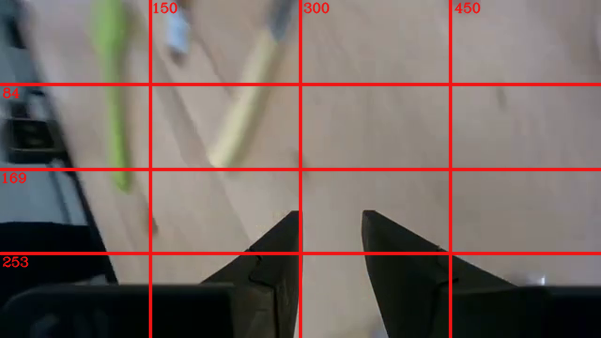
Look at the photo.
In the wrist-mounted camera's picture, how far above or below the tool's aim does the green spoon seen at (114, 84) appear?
1.2 inches up.
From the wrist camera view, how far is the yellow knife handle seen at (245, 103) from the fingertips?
6.4 inches.
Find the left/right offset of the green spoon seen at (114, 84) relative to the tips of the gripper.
8.1 inches to the left.
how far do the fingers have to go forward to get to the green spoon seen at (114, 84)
9.0 inches.
